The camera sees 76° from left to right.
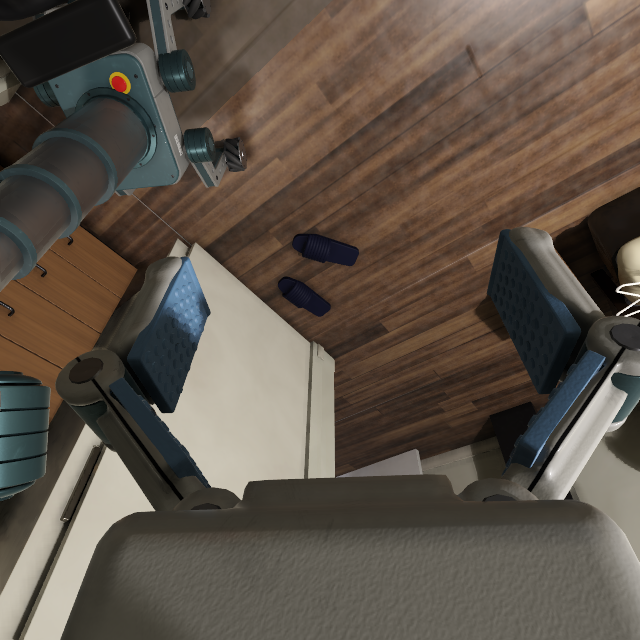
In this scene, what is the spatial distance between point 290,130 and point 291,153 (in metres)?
0.08

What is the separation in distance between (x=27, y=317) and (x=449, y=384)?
2.04 metres

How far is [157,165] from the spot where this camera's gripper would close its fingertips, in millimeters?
1132

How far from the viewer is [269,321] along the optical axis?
1.91 meters

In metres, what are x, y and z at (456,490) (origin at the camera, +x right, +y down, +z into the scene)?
(0.909, 1.135, 2.710)

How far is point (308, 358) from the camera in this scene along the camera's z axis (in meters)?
2.05

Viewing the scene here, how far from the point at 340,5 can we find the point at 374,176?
528mm

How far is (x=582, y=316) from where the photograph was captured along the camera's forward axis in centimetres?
9.4

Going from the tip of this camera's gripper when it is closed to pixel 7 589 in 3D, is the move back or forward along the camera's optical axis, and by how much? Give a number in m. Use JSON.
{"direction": "forward", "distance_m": 0.663}

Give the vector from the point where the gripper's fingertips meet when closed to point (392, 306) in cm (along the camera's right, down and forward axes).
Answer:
(34.2, -4.9, 182.8)

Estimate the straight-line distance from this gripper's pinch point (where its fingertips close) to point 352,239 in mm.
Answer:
1612

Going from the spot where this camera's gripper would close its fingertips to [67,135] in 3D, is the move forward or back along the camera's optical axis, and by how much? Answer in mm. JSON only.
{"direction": "forward", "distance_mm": 672}

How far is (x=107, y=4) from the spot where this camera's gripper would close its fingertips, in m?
0.79

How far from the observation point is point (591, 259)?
1.76 meters

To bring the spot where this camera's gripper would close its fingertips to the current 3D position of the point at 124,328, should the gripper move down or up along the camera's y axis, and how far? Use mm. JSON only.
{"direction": "down", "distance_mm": 18}

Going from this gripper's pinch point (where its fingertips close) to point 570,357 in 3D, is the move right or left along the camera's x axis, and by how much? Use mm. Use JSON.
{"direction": "right", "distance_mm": 56}

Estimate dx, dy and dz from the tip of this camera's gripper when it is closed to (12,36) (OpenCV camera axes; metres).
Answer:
(-0.524, -0.460, 0.548)

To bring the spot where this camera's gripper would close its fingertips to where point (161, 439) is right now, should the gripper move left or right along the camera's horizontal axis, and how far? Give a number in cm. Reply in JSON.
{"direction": "left", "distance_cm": 3.9}

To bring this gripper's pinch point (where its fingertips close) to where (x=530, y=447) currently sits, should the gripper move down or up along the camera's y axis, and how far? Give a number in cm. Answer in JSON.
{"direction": "down", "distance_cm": 3.8}

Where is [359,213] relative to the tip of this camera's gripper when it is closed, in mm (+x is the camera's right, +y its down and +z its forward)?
(150, -410, 1490)
